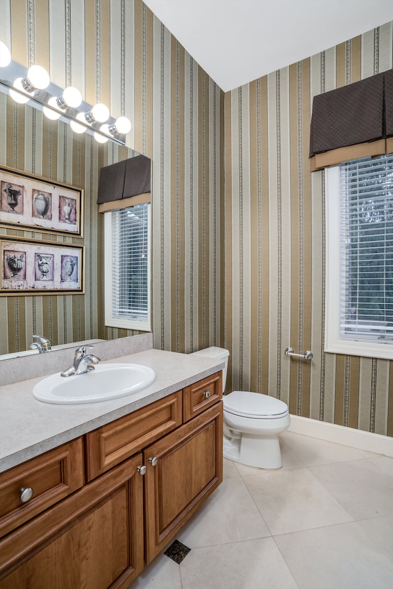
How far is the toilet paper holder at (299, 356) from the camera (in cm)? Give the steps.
Opposite edges: (284, 351), (313, 356)
Actual span ≈ 22.8 cm
Span in pixels = √((313 − 284)² + (356 − 351)²) = 29 px
Focal length ≈ 290 px
Depth = focal length × actual span ÷ span in pixels = 290 × 22.8 ÷ 29 = 228.0 cm
